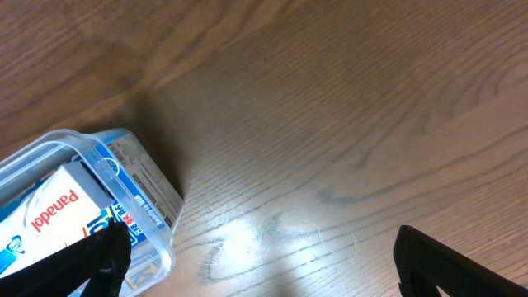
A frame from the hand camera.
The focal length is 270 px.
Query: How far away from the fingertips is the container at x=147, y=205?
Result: about 0.154m
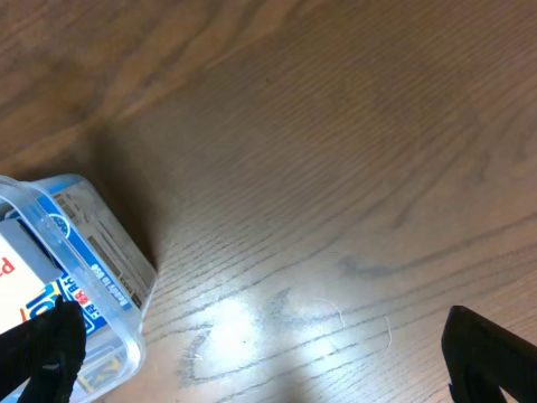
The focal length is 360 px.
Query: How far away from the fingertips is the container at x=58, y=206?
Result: about 0.173m
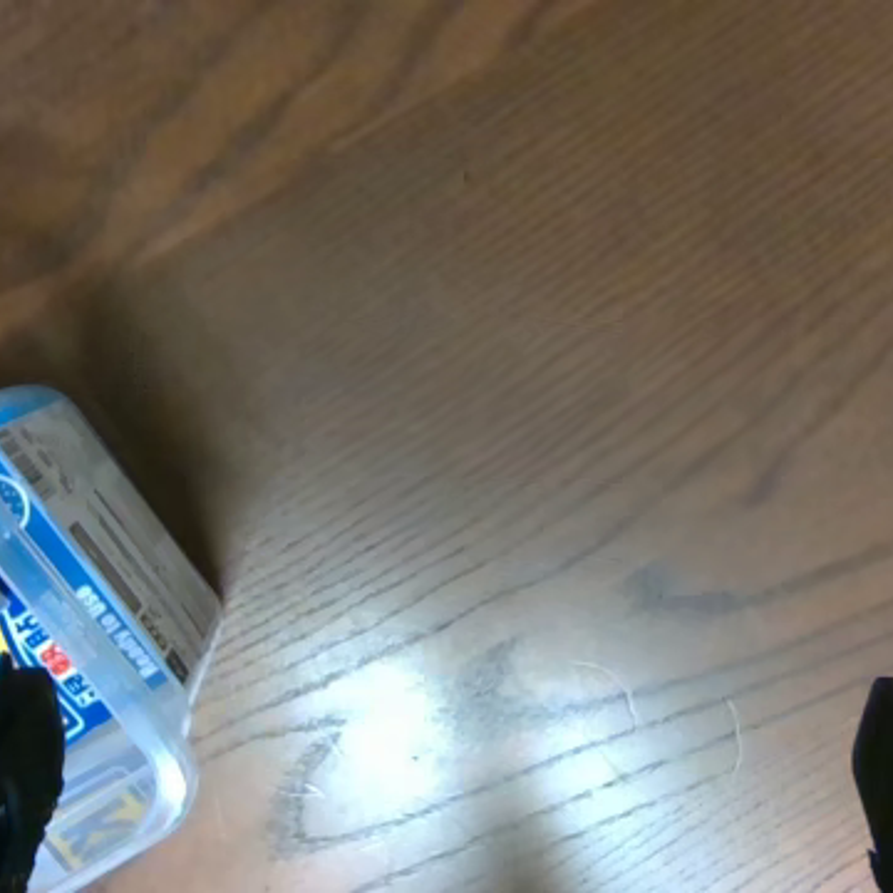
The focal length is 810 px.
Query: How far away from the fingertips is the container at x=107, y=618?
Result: about 0.153m
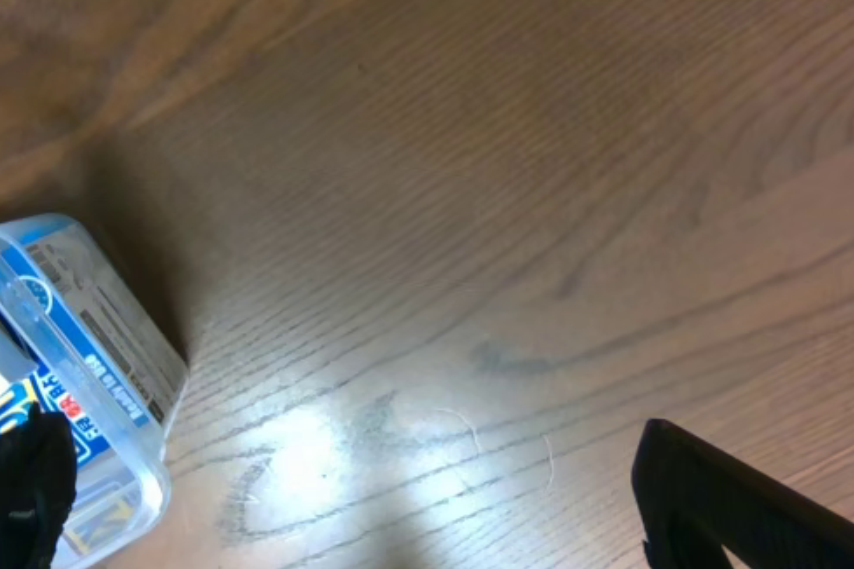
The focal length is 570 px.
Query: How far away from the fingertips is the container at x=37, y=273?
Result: about 0.159m
